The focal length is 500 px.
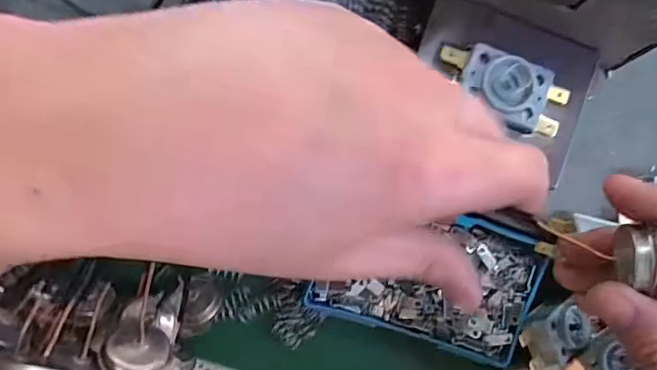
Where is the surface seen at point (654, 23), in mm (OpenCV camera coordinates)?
(128, -63, 185)

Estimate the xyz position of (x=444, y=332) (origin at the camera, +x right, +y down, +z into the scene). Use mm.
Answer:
(61, 77, 249)

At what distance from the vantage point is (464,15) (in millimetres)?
220

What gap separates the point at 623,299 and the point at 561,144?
0.090 metres

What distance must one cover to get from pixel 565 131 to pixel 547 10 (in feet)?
0.173

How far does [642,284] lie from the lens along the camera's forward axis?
146 mm

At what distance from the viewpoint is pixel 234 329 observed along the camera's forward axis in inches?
11.29

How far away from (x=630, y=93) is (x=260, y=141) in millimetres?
215

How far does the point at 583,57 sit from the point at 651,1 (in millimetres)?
50

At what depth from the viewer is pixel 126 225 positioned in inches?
4.64

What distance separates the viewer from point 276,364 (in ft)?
0.958

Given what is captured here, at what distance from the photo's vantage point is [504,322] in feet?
0.815

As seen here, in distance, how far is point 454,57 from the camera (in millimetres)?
222

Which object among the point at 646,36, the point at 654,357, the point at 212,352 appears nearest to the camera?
the point at 654,357

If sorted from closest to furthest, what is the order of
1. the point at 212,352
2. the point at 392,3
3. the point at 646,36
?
the point at 646,36 < the point at 392,3 < the point at 212,352

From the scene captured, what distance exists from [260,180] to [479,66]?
13.2 cm

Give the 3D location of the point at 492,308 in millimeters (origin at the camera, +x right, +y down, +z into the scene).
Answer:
(87, 65, 250)

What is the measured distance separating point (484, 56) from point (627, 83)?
92 mm

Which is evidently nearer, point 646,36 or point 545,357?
point 646,36

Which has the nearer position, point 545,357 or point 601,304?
point 601,304

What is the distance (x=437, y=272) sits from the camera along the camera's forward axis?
0.160 meters

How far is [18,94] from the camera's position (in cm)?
11.7

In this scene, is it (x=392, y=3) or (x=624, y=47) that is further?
(x=392, y=3)
